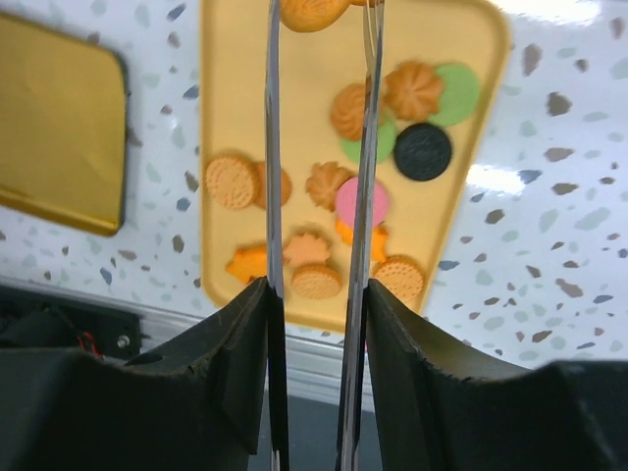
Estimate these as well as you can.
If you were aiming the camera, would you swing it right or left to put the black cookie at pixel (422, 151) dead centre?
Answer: Right
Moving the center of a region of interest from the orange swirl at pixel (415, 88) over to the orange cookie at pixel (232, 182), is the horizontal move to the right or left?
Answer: Left
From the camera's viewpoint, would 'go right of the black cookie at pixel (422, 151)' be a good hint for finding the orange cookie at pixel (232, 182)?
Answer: No
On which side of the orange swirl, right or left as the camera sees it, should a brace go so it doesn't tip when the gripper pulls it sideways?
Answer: Left
